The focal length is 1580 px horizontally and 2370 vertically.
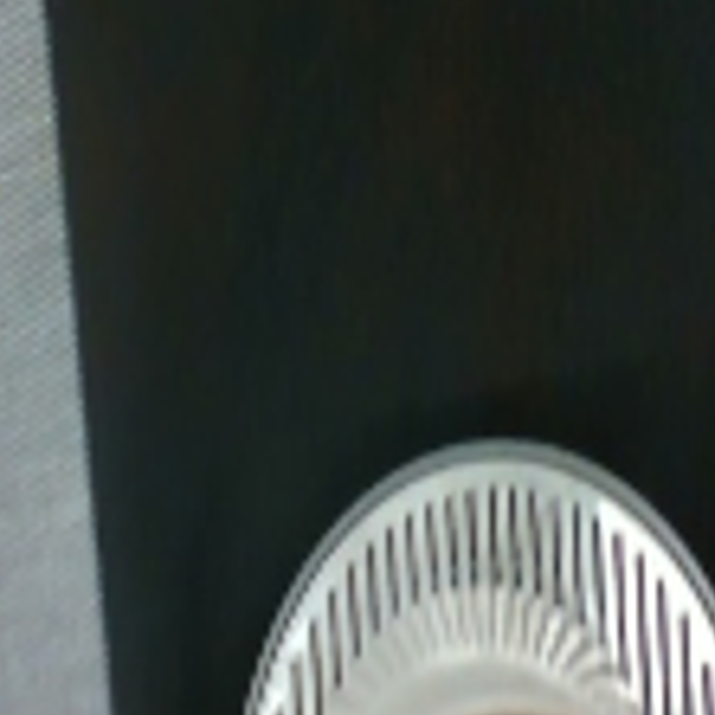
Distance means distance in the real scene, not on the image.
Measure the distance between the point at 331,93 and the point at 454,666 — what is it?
0.120m

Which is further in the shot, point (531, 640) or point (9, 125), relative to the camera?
point (9, 125)

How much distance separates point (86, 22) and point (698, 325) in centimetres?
18.8

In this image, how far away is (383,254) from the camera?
0.463 meters

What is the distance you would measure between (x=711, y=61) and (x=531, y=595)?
0.384 ft

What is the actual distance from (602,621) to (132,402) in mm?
142

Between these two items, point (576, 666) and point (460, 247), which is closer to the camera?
point (576, 666)

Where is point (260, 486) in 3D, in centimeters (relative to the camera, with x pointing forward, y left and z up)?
(46.6, 2.8, -2.5)

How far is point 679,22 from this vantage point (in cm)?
45.9

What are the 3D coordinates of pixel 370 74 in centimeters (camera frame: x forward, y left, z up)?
(46.0, -0.4, 5.5)

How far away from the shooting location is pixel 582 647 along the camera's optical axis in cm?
43.3

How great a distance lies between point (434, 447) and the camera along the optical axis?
1.527 feet

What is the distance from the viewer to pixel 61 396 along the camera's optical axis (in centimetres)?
46.6

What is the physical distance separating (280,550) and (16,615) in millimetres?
79

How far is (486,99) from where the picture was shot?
0.460 metres

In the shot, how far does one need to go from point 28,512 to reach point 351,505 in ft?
0.311

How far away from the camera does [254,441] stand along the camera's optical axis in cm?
46.6

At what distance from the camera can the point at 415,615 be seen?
0.434 metres

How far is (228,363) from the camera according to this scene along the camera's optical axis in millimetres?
465

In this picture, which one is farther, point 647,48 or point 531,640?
point 647,48

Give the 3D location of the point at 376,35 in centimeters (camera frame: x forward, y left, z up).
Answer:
(45.9, -0.6, 6.3)
